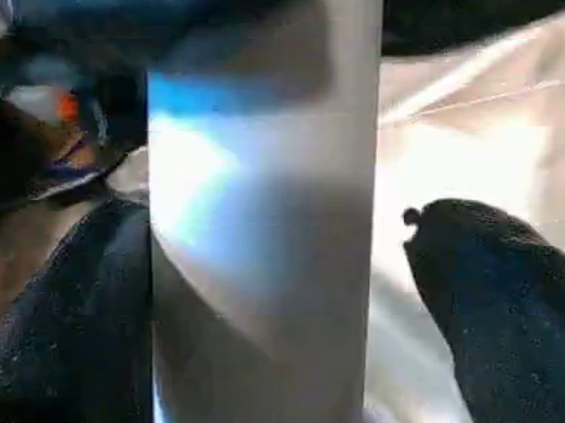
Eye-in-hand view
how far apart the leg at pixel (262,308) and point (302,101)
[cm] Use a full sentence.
The direct distance between the leg at pixel (262,308) and point (302,101) works out to 3.1cm.

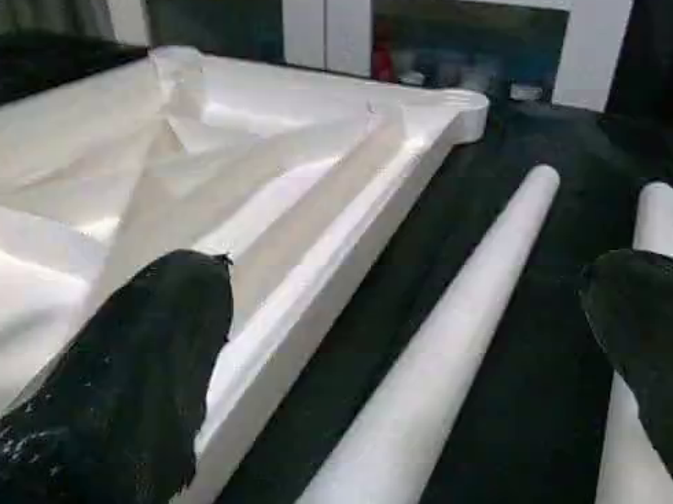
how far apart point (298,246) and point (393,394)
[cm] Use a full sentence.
The direct distance between point (298,246) and point (393,394) works out to 11.3cm.

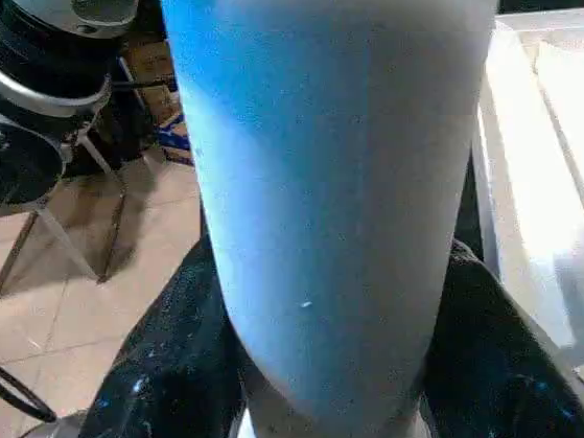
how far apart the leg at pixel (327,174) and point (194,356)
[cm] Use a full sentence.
The direct distance between the leg at pixel (327,174) and point (194,356) works out to 3.5cm.

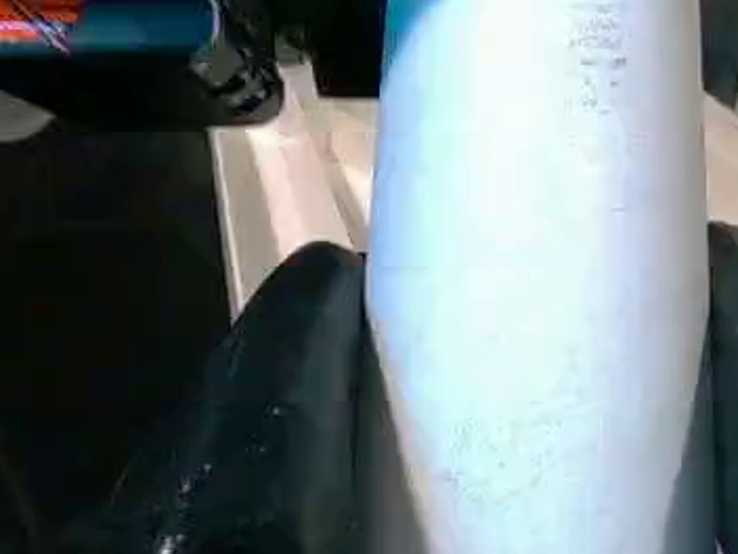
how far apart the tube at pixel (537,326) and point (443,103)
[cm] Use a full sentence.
The direct distance between the tube at pixel (537,326) and point (443,103) works out to 2.8cm.

